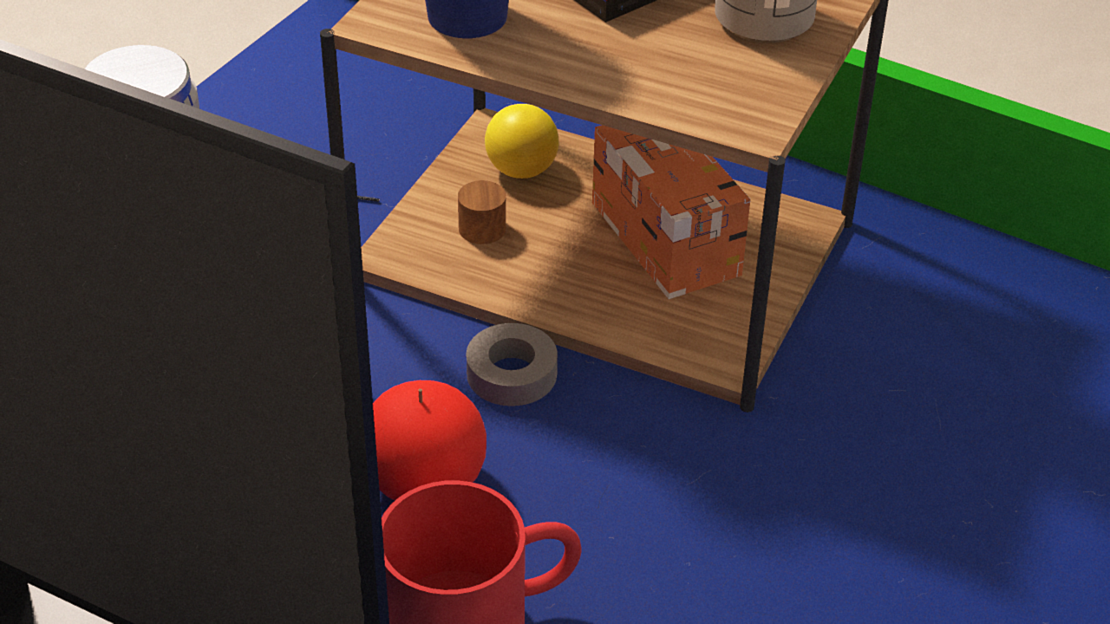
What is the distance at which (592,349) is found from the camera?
4.155 feet

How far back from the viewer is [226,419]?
819 millimetres

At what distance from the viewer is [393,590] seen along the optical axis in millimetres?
1029

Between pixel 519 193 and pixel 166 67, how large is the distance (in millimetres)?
279

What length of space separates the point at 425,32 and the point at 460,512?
0.321 m

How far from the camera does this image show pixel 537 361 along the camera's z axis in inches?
48.77

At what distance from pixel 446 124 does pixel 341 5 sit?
0.653 ft

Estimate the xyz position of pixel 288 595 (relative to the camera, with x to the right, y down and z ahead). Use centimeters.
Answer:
(-13.0, 13.9, 88.8)

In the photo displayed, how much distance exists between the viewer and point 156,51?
1.358 meters

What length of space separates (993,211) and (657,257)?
0.891ft

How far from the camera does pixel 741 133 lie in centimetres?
111.3

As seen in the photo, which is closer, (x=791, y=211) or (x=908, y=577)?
(x=908, y=577)

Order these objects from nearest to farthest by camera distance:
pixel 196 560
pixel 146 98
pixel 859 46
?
1. pixel 146 98
2. pixel 196 560
3. pixel 859 46

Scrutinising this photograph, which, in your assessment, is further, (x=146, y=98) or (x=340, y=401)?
(x=340, y=401)

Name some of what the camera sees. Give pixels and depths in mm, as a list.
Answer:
- box (670, 210): 1259 mm

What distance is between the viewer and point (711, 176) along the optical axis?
1.287 meters

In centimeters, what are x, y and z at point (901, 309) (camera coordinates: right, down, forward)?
(25.0, -0.2, 131.2)

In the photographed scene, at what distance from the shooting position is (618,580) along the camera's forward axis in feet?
3.687
